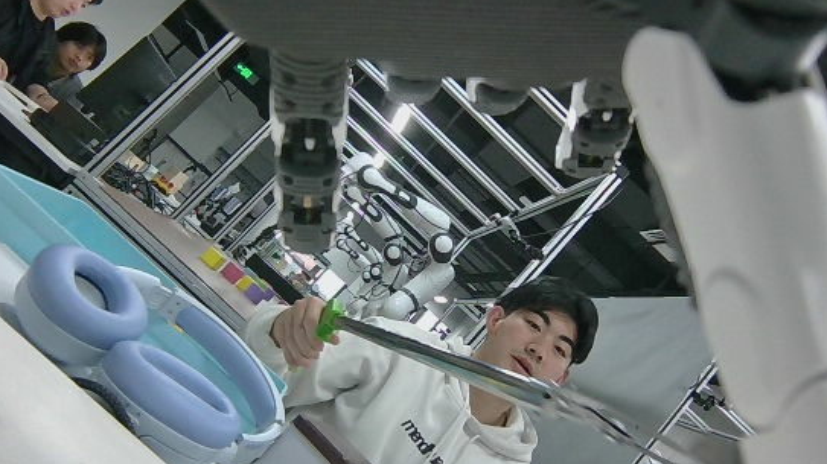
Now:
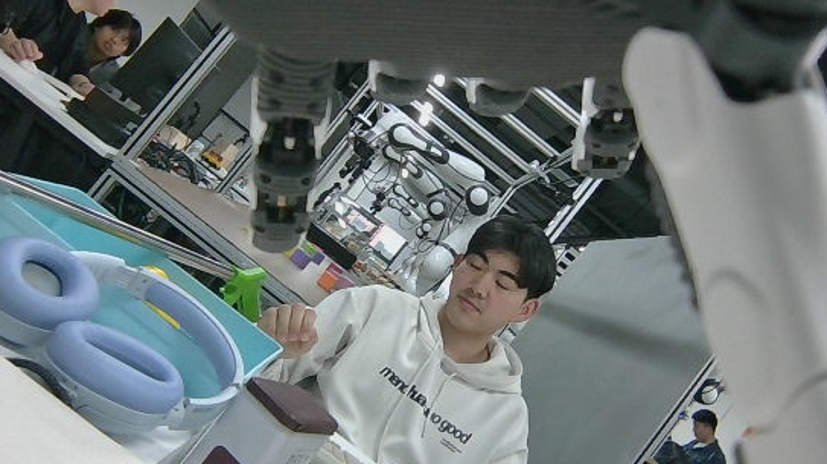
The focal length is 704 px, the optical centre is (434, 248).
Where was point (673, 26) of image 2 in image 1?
on the gripper
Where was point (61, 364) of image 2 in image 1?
[123, 387]
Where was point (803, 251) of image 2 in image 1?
on the gripper
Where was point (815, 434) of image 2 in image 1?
on the gripper
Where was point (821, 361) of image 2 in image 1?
on the gripper
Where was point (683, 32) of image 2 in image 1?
on the gripper
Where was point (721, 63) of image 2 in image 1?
on the gripper
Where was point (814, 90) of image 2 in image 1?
on the gripper
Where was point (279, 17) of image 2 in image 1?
on the gripper
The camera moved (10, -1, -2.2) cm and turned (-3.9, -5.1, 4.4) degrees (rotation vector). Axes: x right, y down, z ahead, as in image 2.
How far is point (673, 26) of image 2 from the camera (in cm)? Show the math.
Same point in image 1: it moves with the camera, so can't triangulate
Estimated depth ≈ 7.7 cm
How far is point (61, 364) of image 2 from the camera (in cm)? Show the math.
Same point in image 1: (123, 387)
Lens distortion: small
Without the rotation = (123, 387) rotated by (3.9, 5.1, -4.4) degrees = (207, 354)
Parallax in x = 207 - 61 = 146 px
Pixels from centre = 207 - 434 = -227 px
Depth = (focal length * move right - pixels from centre * move ahead) / parallax = (704 * 10 - (-227) * (-2.2)) / 146 = (7040 - 499.4) / 146 = 6540.6 / 146 = 44.8 cm
